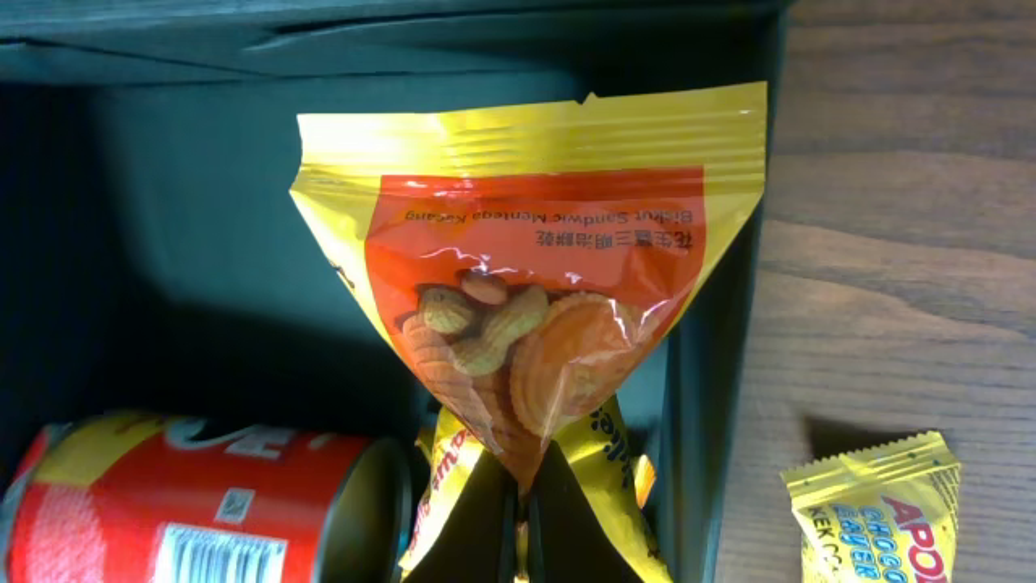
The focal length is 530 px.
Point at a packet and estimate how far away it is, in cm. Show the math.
Location: (871, 494)
Endpoints: (793, 507), (957, 507)
Span in pixels = 957 − 793 = 164 px
Physical span ≈ 4.7 cm
Depth = focal length × physical span ÷ span in pixels = 530 × 4.7 ÷ 164 = 15.2 cm
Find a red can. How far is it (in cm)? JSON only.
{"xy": [156, 499], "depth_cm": 14.7}
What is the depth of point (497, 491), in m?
0.072
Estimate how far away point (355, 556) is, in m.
0.155
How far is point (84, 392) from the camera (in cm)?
17.4
